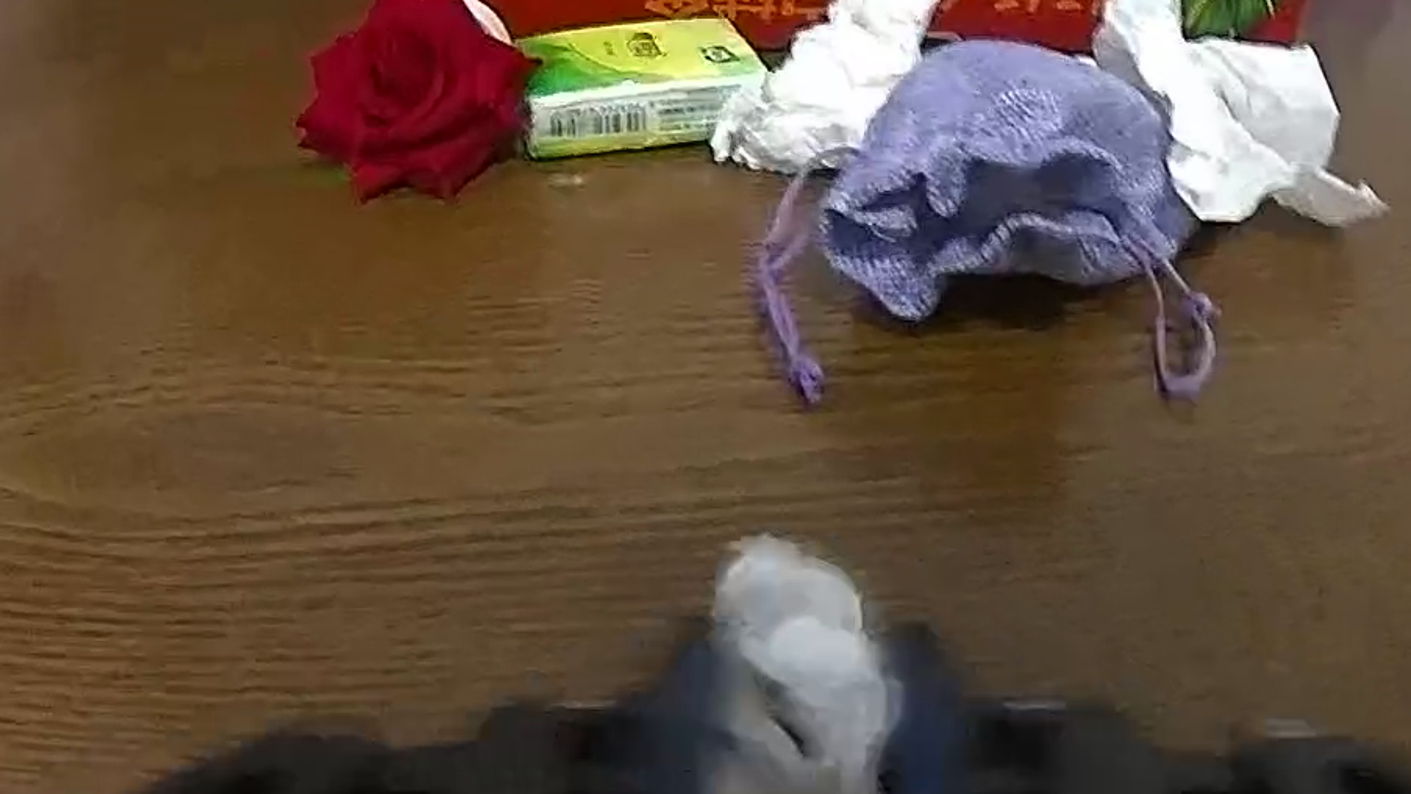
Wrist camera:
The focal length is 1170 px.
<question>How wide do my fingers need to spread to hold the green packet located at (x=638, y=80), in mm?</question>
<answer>62 mm</answer>
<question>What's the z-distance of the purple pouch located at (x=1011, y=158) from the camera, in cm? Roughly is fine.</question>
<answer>22 cm</answer>
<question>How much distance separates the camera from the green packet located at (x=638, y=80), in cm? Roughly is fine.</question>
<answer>30 cm</answer>
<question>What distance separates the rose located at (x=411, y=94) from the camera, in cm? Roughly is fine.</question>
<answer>27 cm</answer>
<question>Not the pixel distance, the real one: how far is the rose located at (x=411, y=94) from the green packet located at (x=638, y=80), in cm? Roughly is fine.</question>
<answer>6 cm</answer>
